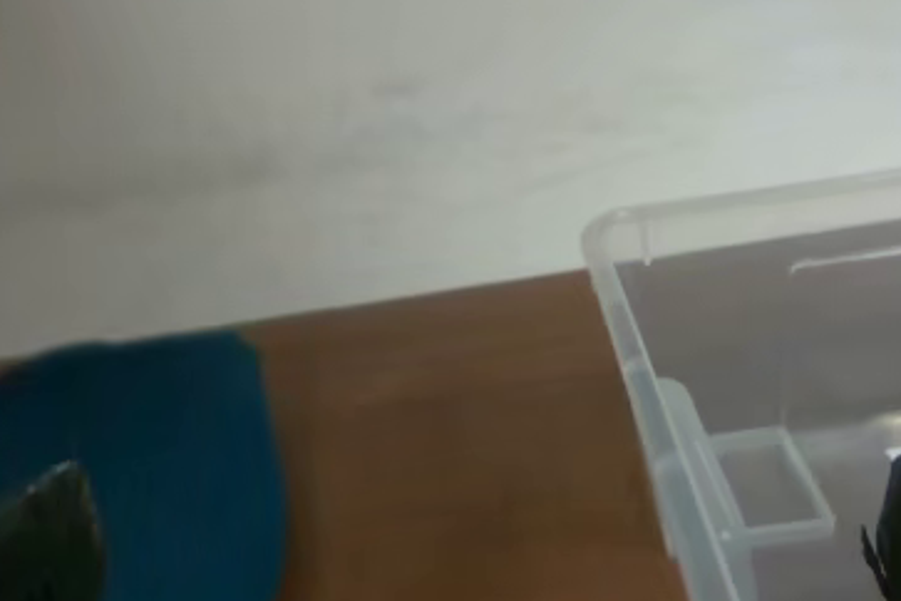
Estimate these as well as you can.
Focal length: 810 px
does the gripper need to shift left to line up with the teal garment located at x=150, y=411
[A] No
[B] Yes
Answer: B
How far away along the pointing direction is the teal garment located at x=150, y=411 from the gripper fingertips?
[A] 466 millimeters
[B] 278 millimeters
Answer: B
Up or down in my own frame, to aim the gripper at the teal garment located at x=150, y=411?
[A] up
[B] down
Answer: B
